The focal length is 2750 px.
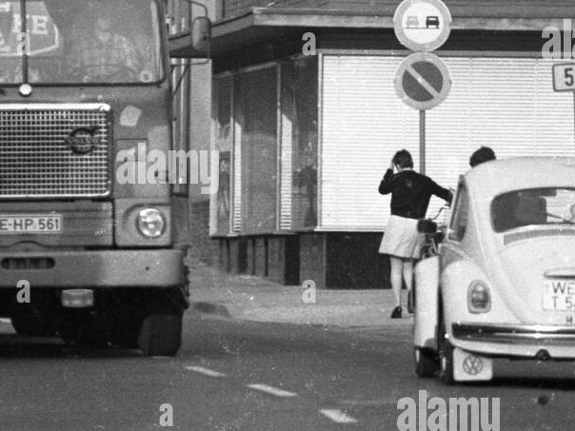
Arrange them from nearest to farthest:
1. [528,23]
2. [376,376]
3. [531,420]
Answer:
[531,420] → [376,376] → [528,23]

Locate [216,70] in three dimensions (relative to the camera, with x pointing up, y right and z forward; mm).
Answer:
(2074, -1016, 39429)

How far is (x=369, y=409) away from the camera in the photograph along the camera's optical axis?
653 inches

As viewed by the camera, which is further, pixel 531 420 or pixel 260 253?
pixel 260 253

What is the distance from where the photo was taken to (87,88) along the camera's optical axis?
67.5 ft

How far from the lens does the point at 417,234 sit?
2655 centimetres

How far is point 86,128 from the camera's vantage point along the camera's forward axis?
2047 centimetres

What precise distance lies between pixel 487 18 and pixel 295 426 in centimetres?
1821

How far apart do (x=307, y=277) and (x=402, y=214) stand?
23.6 ft

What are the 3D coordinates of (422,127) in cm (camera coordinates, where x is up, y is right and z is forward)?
(82, 125, 2566)

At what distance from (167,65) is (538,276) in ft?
13.7

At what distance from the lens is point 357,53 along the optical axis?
110 feet

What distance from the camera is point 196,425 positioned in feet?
50.7

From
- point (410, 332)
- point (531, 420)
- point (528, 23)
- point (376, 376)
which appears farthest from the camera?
point (528, 23)

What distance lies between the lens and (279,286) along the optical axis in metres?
34.1

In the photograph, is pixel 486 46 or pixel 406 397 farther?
pixel 486 46

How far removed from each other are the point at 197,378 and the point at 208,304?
11.3 m

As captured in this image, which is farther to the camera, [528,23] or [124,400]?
[528,23]

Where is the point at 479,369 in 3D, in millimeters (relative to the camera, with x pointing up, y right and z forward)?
(-1023, 1271, 18324)

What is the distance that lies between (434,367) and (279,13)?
1397 centimetres

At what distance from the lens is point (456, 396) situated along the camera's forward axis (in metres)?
17.6

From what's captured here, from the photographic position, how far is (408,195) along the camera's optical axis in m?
26.7

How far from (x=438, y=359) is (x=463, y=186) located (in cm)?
121
